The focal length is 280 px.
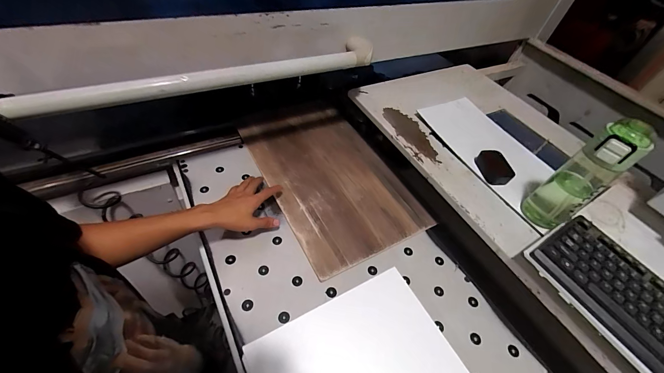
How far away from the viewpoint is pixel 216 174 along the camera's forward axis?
0.72 m

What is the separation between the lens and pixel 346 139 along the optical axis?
84.5 cm

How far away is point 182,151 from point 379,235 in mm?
566

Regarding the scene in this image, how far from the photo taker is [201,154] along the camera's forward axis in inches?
30.35

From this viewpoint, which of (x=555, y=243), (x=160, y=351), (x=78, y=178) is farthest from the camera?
(x=78, y=178)

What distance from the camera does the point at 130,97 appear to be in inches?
18.74

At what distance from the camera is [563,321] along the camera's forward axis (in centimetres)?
46.1

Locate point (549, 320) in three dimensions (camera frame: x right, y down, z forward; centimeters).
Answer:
(62.3, 38.4, 81.5)

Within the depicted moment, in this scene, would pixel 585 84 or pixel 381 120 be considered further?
pixel 585 84

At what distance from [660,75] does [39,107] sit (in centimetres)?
184.3

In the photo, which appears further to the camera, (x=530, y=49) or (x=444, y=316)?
(x=530, y=49)

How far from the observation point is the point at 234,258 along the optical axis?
0.58 m

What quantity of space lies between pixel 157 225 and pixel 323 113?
59.2cm

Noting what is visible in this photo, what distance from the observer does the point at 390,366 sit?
0.47m

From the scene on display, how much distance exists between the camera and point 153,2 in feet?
2.26

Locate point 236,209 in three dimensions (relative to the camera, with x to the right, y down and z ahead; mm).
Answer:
(-183, 44, 542)

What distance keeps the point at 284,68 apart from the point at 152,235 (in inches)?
15.68

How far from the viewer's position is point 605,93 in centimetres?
89.5

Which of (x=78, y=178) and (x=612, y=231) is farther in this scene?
(x=78, y=178)

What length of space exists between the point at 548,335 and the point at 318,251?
2.428 feet

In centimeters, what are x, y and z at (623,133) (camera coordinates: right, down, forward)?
(43.3, -7.9, 42.2)

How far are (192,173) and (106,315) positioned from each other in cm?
50.7

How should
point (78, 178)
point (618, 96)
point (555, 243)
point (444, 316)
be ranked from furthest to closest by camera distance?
1. point (618, 96)
2. point (78, 178)
3. point (444, 316)
4. point (555, 243)
